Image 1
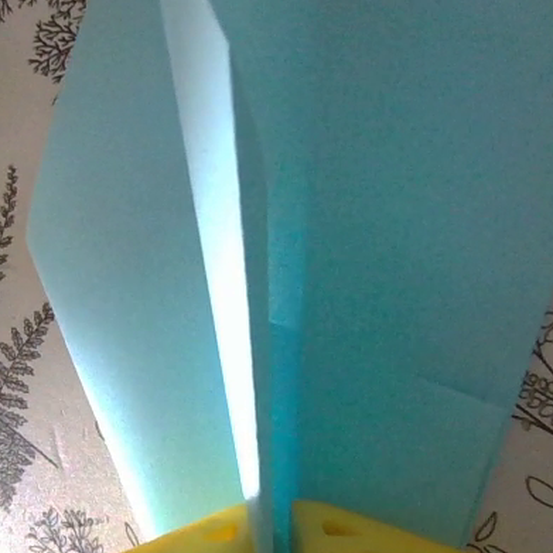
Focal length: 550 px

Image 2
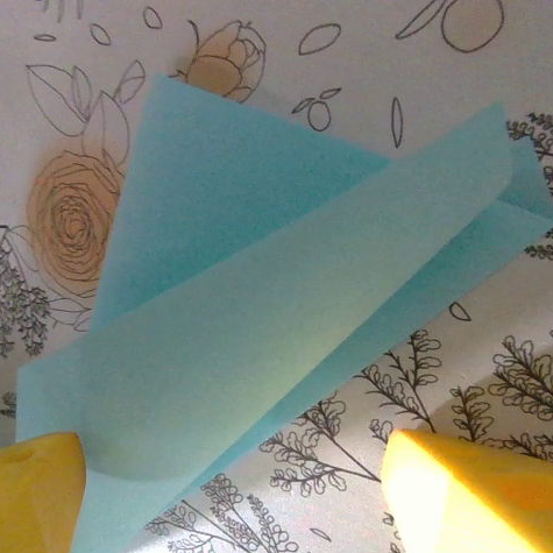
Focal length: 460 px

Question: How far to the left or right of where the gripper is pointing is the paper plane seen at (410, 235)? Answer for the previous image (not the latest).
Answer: right 0.8 inches

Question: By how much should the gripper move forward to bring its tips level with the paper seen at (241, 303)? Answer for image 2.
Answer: 0.3 inches

